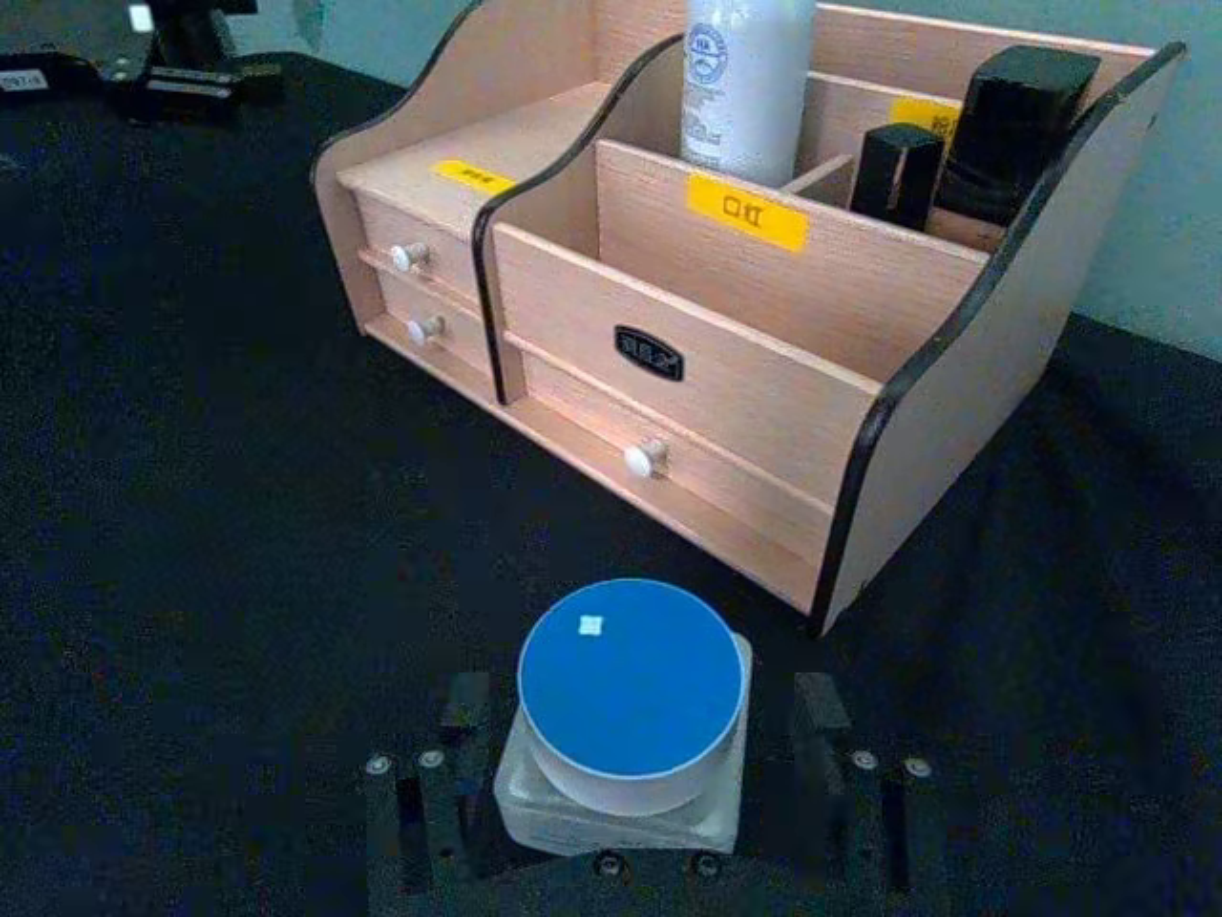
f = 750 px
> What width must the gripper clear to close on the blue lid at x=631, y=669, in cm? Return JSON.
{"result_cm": 5.1}
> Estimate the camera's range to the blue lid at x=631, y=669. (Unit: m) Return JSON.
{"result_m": 0.174}
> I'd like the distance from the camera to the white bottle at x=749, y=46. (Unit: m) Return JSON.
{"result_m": 0.247}
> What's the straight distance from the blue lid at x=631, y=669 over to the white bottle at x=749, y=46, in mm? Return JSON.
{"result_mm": 203}
